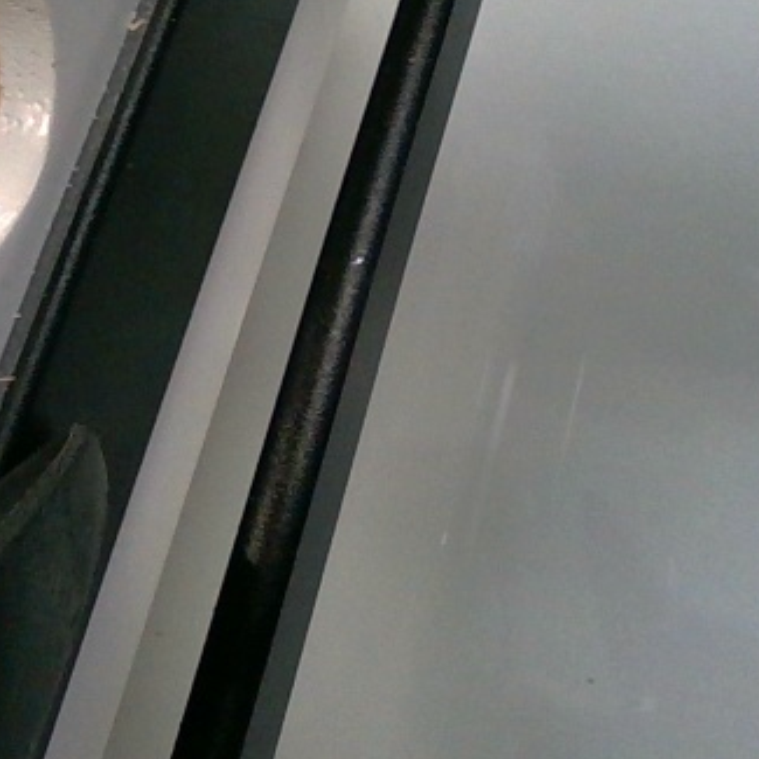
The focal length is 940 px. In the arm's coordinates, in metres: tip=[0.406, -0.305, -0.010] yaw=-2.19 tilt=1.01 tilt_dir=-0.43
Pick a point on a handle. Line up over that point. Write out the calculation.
Handle: pixel (358, 232)
Going straight down, the gripper lands at: (582, 616)
Error right in the image ≈ -0.007 m
Error up in the image ≈ 0.022 m
Image right, in the arm's axes = (cos(yaw), sin(yaw)) = (cos(-2.19), sin(-2.19)) = (-0.580, -0.814)
Image up, in the arm's axes = (-sin(yaw), cos(yaw)) = (0.814, -0.580)
Move = error right × image right + error up × image up = -0.007 × (-0.580, -0.814) + 0.022 × (0.814, -0.580) = (0.022, -0.007) m
New position = tip + move = (0.406, -0.305) + (0.022, -0.007) = (0.428, -0.312) m
Distance to move = √(0.022² + (-0.007)²) = 0.023 m
Lined up before moving (within 0.02 m)? 0.023 ≥ 0.02, so no
